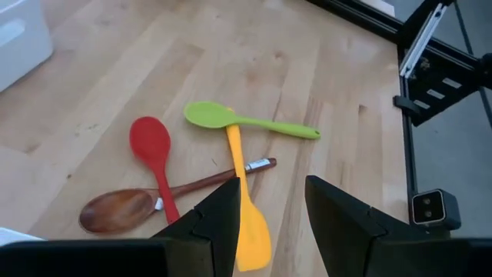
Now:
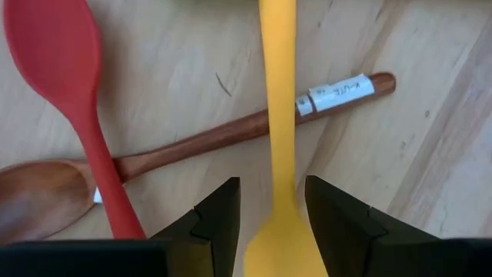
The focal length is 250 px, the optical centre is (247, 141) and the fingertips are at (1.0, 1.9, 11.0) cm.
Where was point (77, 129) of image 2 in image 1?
[155, 173]
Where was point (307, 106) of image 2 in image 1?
[248, 167]
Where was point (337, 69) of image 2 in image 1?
[256, 157]
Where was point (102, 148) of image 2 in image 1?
[165, 181]
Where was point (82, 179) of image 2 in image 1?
[150, 197]
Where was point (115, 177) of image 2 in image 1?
[170, 195]
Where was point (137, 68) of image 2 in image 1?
[178, 155]
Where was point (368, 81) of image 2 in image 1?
[267, 160]
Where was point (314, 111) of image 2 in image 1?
[251, 168]
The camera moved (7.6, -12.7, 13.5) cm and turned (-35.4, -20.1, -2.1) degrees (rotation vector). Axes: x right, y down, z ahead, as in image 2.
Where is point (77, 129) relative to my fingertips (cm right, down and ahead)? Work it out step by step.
Match in image 1: (155, 173)
Lens distortion: small
Without the rotation = (155, 173) rotated by (35.4, 20.1, 2.1) degrees = (246, 7)
Parallax in x = 246 − 77 = 169 px
Pixels from centre = 246 − 247 = -1 px
Depth = (focal length × move right − pixels from centre × move ahead) / parallax = (250 × 7.6 − (-1) × 13.5) / 169 = (1900 − (-13.5)) / 169 = 1913.5 / 169 = 11.3 cm
Right of the camera = (x − centre x) × depth / focal length = (77 − 247) × 11.3 / 250 = -7.7 cm
Down from the camera = (y − centre y) × depth / focal length = (129 − 141) × 11.3 / 250 = -0.5 cm
Offset = (right, down, depth) − fingertips = (-7.7, -0.5, 11.3) − (1.0, 1.9, 11.0) = (-8.7, -2.4, 0.3) cm
Between the fingers? no
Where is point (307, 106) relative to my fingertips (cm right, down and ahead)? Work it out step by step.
Match in image 1: (248, 167)
Lens distortion: small
Without the rotation = (248, 167) rotated by (35.4, 20.1, 2.1) degrees = (352, -5)
Parallax in y = -5 − 106 = -111 px
Pixels from centre = -5 − 141 = -146 px
Depth = (focal length × move down − pixels from centre × move ahead) / parallax = (250 × (-12.7) − (-146) × 13.5) / (-111) = (-3175 − (-1971)) / (-111) = -1204 / (-111) = 10.8 cm
Right of the camera = (x − centre x) × depth / focal length = (307 − 247) × 10.8 / 250 = 2.6 cm
Down from the camera = (y − centre y) × depth / focal length = (106 − 141) × 10.8 / 250 = -1.5 cm
Offset = (right, down, depth) − fingertips = (2.6, -1.5, 10.8) − (1.0, 1.9, 11.0) = (1.6, -3.4, -0.2) cm
Between the fingers? no
